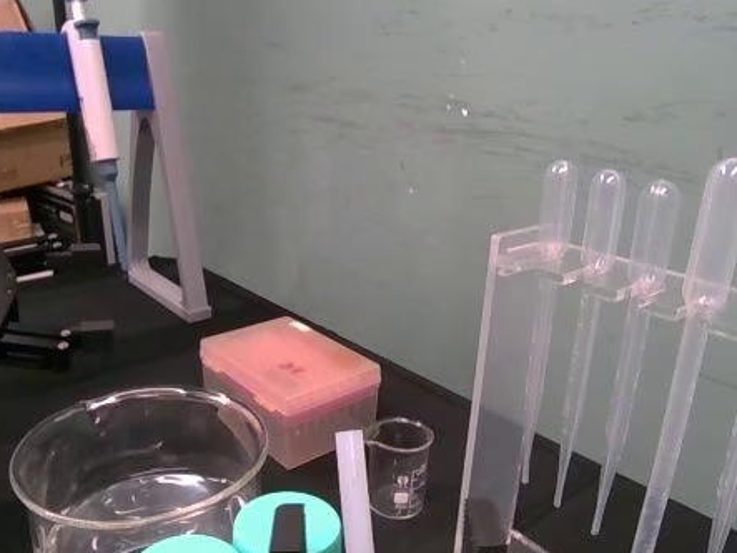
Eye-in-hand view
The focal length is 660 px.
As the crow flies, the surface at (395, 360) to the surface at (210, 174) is 579mm.
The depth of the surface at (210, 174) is 1312mm.
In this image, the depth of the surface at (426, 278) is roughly 921mm.
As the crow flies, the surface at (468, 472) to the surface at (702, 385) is 427mm.
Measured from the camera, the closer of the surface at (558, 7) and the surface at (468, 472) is the surface at (468, 472).
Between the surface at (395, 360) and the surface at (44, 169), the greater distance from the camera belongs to the surface at (44, 169).
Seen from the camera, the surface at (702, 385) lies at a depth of 649mm.
